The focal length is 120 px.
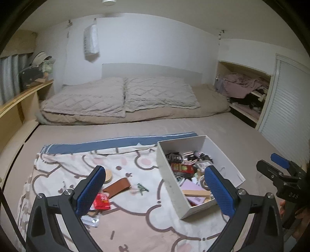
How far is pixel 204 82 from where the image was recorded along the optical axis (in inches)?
49.91

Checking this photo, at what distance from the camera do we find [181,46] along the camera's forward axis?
953mm

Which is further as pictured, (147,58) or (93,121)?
(147,58)

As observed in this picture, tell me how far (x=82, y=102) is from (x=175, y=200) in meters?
0.798

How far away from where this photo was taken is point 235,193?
0.060 m

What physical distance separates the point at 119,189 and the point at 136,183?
0.072 metres

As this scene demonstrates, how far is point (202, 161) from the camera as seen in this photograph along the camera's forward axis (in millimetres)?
457

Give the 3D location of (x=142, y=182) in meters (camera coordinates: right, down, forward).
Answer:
(-0.051, 0.192, 0.422)

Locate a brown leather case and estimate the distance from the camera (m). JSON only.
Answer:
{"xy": [118, 187], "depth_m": 0.375}

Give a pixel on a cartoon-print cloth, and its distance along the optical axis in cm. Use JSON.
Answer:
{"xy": [136, 213], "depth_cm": 31.2}

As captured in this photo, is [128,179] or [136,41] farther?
[136,41]

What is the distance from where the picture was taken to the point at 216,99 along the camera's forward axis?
1139 millimetres

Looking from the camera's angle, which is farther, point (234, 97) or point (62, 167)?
point (234, 97)

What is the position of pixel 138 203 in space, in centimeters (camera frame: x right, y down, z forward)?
(-5.8, 24.0, 34.5)

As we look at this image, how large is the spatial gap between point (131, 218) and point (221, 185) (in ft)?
1.126

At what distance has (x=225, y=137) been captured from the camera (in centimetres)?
78.9

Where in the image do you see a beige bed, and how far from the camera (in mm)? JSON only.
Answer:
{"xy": [174, 124], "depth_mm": 858}

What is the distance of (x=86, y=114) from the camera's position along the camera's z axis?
694 millimetres

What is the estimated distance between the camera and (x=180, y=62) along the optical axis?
1055 mm

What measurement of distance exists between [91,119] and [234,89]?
1.376 metres
